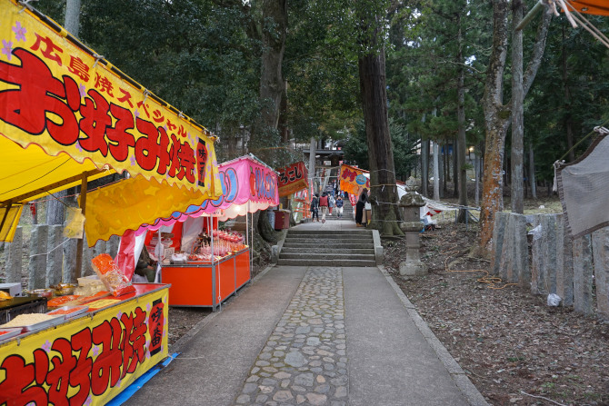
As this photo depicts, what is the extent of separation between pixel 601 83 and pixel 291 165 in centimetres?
1619

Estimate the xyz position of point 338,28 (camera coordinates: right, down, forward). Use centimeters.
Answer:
(114, -582, 1247)

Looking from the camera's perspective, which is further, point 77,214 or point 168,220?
point 168,220

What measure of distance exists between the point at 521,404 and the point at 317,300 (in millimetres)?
4656

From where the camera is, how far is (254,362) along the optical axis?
467 centimetres

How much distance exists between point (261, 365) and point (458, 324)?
12.2 ft

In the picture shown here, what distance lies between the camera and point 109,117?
9.97 feet

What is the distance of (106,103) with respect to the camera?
302cm

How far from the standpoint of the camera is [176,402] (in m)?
3.68

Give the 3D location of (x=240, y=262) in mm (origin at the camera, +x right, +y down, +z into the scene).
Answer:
(-1548, 1427, 9031)

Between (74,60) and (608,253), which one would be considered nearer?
(74,60)

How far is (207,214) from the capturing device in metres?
7.46

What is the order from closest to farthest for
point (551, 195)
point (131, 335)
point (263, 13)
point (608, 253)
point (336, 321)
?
point (131, 335) → point (608, 253) → point (336, 321) → point (263, 13) → point (551, 195)

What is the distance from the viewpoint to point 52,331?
9.50 feet

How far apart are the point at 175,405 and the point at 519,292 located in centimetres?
709

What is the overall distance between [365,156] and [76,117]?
29.8m

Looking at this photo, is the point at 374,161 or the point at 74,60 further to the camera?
the point at 374,161

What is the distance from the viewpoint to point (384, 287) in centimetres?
934

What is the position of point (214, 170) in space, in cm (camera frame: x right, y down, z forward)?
(-129, -47, 541)

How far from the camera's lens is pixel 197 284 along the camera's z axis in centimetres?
723

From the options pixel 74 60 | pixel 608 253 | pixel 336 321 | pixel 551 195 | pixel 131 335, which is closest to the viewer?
pixel 74 60

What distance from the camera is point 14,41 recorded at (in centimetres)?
217

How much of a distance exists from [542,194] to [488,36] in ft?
64.9
